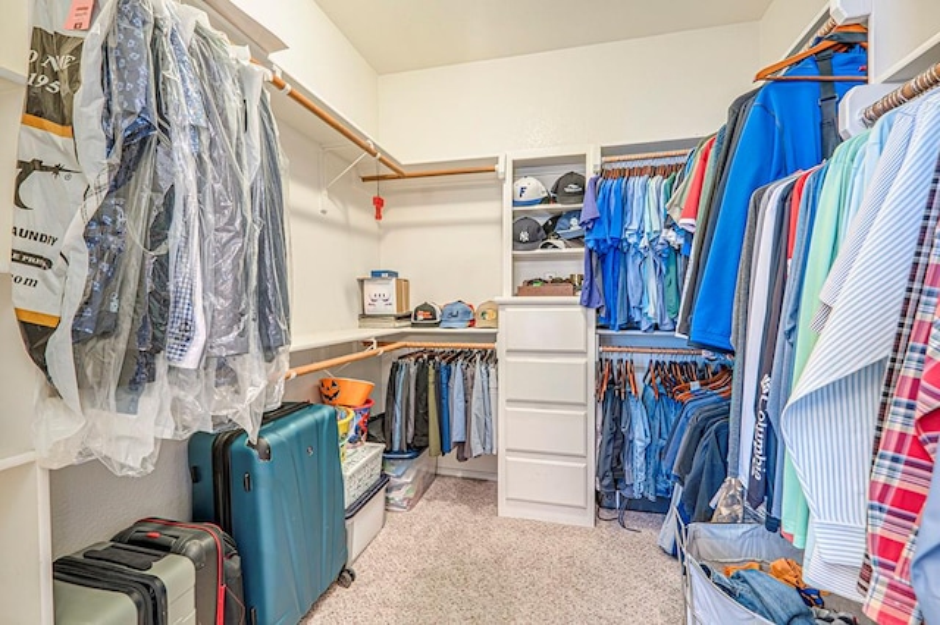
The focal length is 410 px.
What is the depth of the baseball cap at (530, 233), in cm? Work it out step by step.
Opposite edges: (527, 216), (527, 250)
Actual size ~ 20.4 cm
Size in the image = 250 - 216 = 34 px
Depth = focal length * actual size / size in the image = 410 * 20.4 / 34 = 246.0 cm
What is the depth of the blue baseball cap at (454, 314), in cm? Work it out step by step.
Opposite edges: (440, 315), (473, 315)
Actual size ~ 21.5 cm
Size in the image = 473 - 440 = 33 px
Depth = focal length * actual size / size in the image = 410 * 21.5 / 33 = 267.1 cm
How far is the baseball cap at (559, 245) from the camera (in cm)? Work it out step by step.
Opposite edges: (540, 244), (583, 244)
Actual size ~ 25.0 cm
Size in the image = 583 - 540 = 43 px
Depth = focal length * actual size / size in the image = 410 * 25.0 / 43 = 238.4 cm
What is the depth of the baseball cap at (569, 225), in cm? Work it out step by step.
Opposite edges: (554, 230), (584, 230)
Actual size ~ 17.6 cm
Size in the image = 584 - 554 = 30 px
Depth = focal length * actual size / size in the image = 410 * 17.6 / 30 = 240.5 cm
